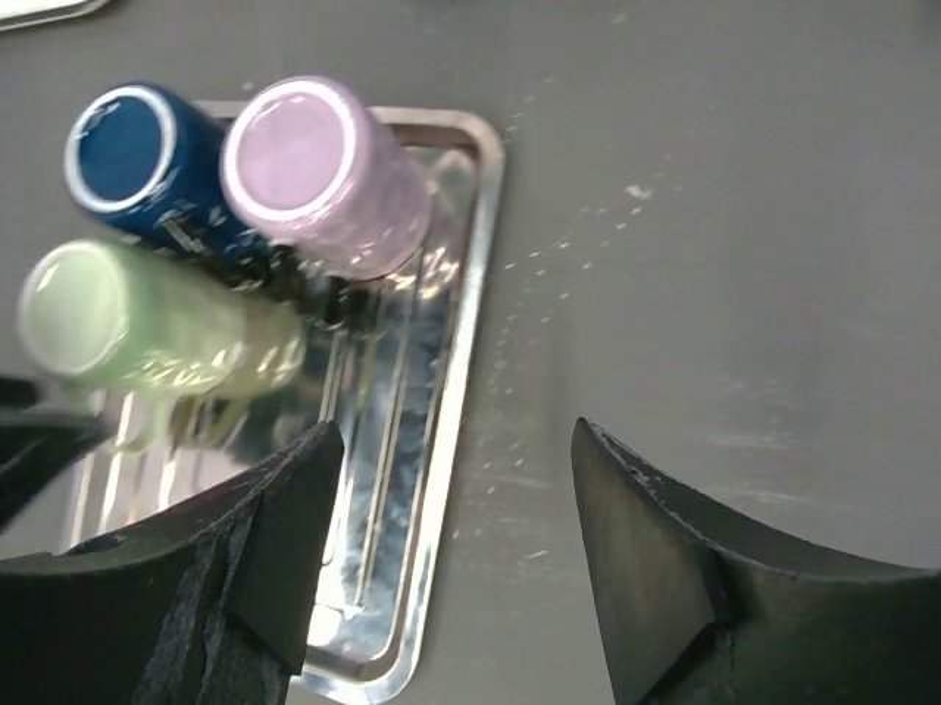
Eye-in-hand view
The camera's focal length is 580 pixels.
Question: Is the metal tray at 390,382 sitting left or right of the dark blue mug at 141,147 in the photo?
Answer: right

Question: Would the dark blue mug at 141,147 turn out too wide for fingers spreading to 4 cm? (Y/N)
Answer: Y.

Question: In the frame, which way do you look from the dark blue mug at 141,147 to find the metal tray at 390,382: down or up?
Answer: down

